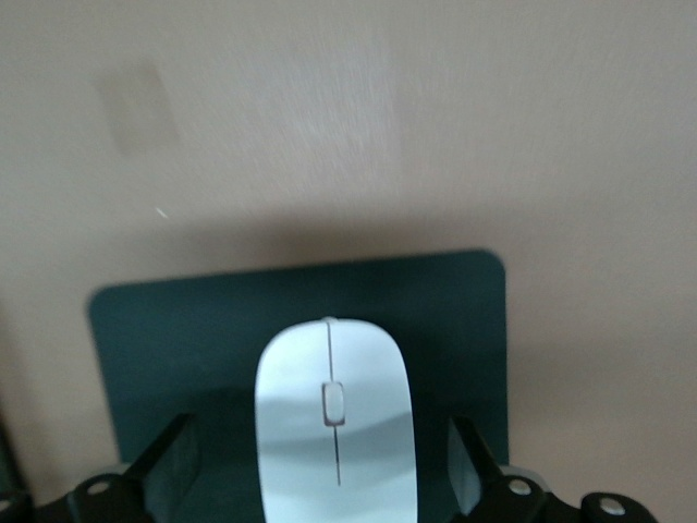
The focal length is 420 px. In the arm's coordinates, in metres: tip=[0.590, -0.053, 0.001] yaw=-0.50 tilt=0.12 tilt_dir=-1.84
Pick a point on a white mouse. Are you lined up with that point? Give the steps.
White mouse: at (332, 400)
Going straight down, the gripper lands at: (325, 425)
Error right in the picture ~ 0.003 m
Error up in the picture ~ 0.013 m
Picture right, in the arm's axes = (cos(yaw), sin(yaw)) = (cos(-0.50), sin(-0.50)) = (0.878, -0.479)
Picture up, in the arm's axes = (-sin(yaw), cos(yaw)) = (0.479, 0.878)
Move = error right * picture right + error up * picture up = 0.003 * (0.878, -0.479) + 0.013 * (0.479, 0.878) = (0.009, 0.010) m
Target = tip + move = (0.590, -0.053) + (0.009, 0.010) = (0.599, -0.043) m
Distance to move = sqrt(0.009**2 + 0.010**2) = 0.013 m
Lined up (within 0.02 m)? 0.013 < 0.02, so yes
